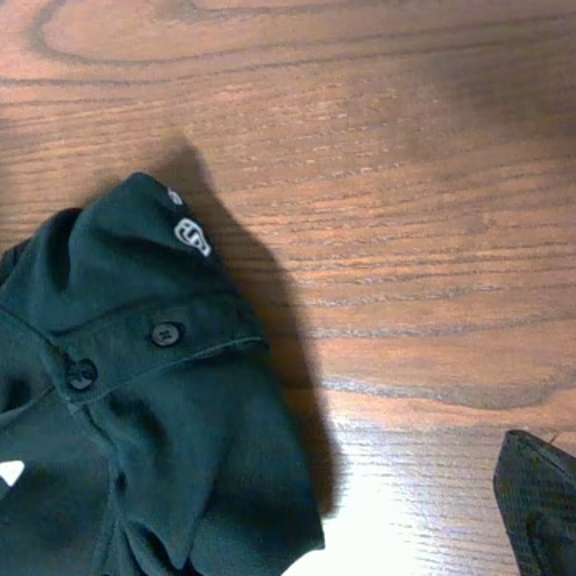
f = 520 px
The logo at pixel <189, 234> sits 18.6 centimeters from the gripper's fingertips.
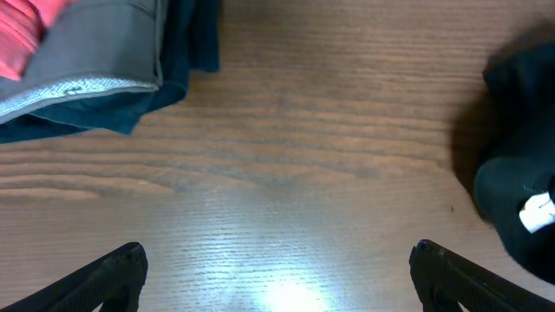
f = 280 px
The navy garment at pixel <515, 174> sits 24.3 centimeters from the gripper's fingertips.
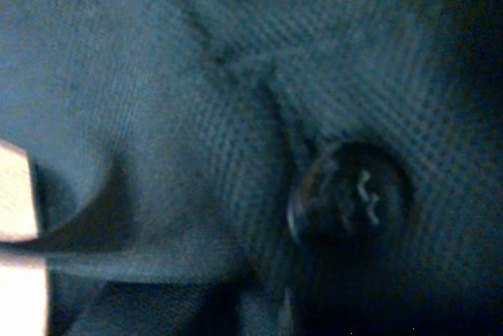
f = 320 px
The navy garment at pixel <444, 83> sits 7.5 centimeters from the gripper's fingertips.
